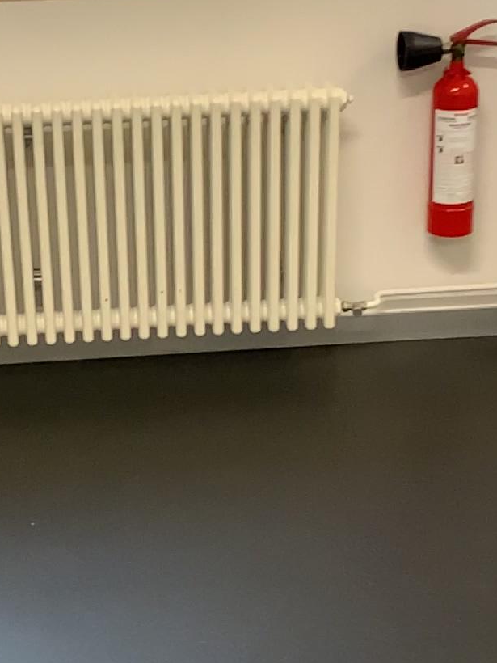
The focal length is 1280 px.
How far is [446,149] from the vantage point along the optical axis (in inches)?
126

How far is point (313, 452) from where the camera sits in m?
2.90

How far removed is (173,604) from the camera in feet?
7.82

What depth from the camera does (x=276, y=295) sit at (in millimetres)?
3242

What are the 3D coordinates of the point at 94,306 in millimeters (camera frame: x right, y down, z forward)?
(-373, -58, 3107)

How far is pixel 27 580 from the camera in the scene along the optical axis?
2.44m

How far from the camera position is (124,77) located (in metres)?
3.02

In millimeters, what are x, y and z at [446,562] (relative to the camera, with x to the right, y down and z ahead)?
(372, 435, 2518)

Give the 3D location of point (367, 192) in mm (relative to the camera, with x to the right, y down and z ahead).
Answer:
(297, -350, 3243)

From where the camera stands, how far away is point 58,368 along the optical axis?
324 cm

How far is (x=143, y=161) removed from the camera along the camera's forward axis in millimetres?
2999

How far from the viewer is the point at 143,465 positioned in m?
2.83
